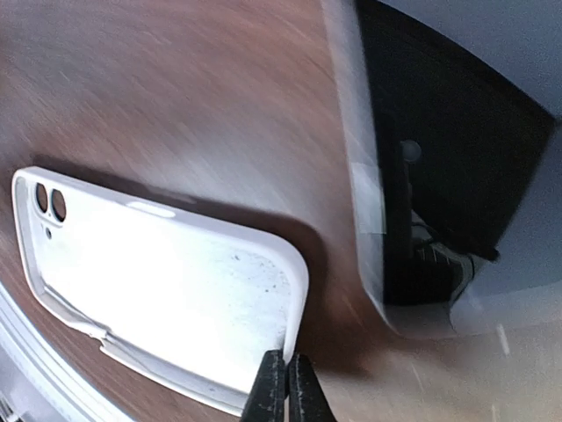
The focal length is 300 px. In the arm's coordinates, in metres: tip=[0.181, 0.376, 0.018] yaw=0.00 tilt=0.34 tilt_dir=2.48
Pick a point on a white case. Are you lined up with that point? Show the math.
White case: pixel (186, 294)
Spot straight below the gripper: (294, 358)
Offset right in the picture ≈ -0.037 m
Offset up in the picture ≈ 0.023 m
Picture right, in the arm's axes = (cos(yaw), sin(yaw)) = (cos(0.00), sin(0.00)) = (1.000, 0.000)
Picture up, in the arm's axes = (-sin(yaw), cos(yaw)) = (0.000, 1.000)
Move = offset right · picture right + offset up · picture up = -0.037 · (1.000, 0.000) + 0.023 · (0.000, 1.000) = (-0.037, 0.023) m
Target = tip + move = (0.181, 0.376) + (-0.037, 0.023) = (0.144, 0.399) m
Distance to move = √((-0.037)² + 0.023²) = 0.044 m
Lined up (within 0.02 m)? 0.044 ≥ 0.02, so no
